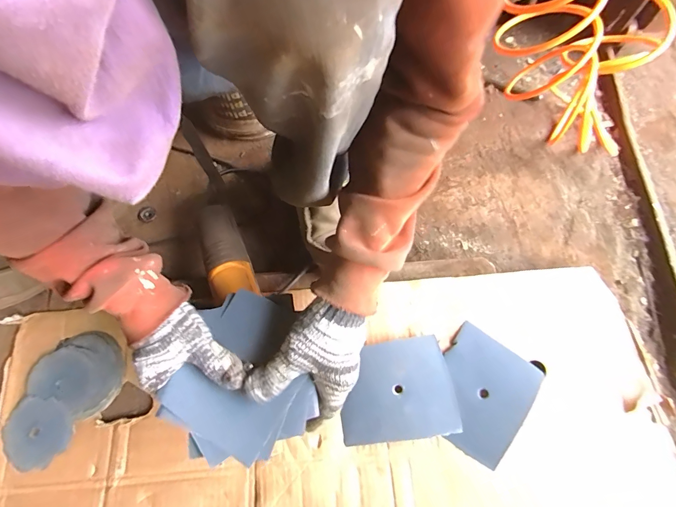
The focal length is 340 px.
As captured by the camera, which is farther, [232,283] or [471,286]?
[471,286]

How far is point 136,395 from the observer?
1.453 ft

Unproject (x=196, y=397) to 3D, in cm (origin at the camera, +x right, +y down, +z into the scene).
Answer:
(-14.2, 14.4, 34.0)

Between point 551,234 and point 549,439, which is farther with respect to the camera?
point 551,234

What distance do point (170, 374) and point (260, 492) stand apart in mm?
189

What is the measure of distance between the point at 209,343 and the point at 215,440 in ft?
0.302

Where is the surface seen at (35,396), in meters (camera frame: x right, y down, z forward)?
(-0.388, 0.183, 0.435)

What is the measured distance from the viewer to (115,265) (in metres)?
0.318

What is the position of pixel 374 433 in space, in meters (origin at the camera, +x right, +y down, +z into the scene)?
(0.045, 0.219, 0.411)

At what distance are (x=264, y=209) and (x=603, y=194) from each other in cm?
56.5

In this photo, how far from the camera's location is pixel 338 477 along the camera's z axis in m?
0.404

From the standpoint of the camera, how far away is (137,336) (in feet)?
1.094

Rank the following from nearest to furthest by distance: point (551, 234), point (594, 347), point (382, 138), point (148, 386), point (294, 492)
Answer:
point (382, 138)
point (148, 386)
point (294, 492)
point (594, 347)
point (551, 234)

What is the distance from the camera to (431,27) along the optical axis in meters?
0.202

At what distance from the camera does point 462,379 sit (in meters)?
0.434

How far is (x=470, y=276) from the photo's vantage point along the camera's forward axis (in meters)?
0.485

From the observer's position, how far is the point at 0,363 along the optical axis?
460 mm

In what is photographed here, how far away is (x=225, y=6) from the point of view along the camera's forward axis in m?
0.129

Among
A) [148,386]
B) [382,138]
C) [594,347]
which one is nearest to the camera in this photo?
[382,138]

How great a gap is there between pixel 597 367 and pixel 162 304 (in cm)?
52.8

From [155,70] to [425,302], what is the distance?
405 millimetres

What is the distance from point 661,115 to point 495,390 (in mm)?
595

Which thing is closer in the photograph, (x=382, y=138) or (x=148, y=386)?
(x=382, y=138)
